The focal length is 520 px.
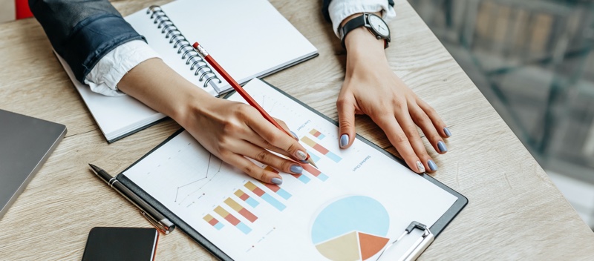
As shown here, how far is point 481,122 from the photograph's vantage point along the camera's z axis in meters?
0.82

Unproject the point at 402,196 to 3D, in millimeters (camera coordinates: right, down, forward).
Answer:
(144, 91, 712)

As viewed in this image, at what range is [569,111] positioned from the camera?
60.8 inches

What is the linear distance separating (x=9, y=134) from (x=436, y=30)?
1.42 meters

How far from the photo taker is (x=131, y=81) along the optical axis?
0.85 meters

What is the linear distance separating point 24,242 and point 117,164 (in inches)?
6.3

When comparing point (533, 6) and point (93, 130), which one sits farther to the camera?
point (533, 6)

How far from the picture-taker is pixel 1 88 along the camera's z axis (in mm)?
886

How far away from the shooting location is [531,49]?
163cm

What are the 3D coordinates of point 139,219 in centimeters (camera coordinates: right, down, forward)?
(-22, 12, 71)

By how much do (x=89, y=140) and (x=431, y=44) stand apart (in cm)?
61

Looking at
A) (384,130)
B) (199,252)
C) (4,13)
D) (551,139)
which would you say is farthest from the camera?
(551,139)

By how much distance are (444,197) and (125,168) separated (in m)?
0.46

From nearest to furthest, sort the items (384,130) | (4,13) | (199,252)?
(199,252)
(384,130)
(4,13)

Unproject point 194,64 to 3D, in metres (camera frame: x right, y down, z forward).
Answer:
(-0.18, -0.11, 0.90)

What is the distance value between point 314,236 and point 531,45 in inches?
50.1

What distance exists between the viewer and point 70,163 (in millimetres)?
780

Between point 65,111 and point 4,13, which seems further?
point 4,13

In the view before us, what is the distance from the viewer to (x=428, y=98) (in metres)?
0.86

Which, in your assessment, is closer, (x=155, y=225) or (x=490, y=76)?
(x=155, y=225)

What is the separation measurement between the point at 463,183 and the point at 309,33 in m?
0.41

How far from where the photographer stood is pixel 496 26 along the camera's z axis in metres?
1.73

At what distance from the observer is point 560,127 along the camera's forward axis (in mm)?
1589
